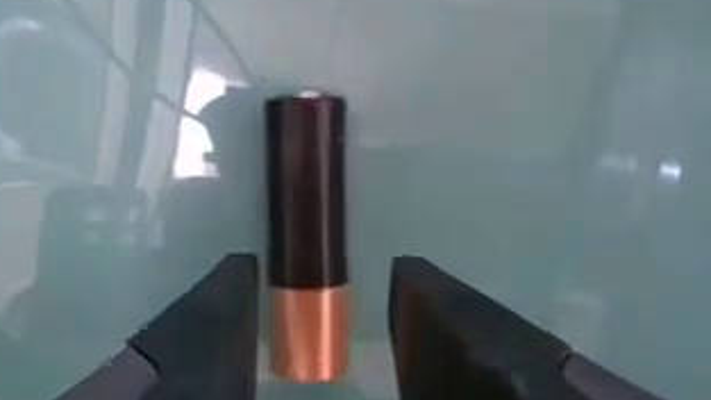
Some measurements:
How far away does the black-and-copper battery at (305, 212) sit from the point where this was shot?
4.7 inches.
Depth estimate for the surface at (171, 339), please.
3.0 inches.
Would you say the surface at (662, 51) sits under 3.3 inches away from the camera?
Nope.
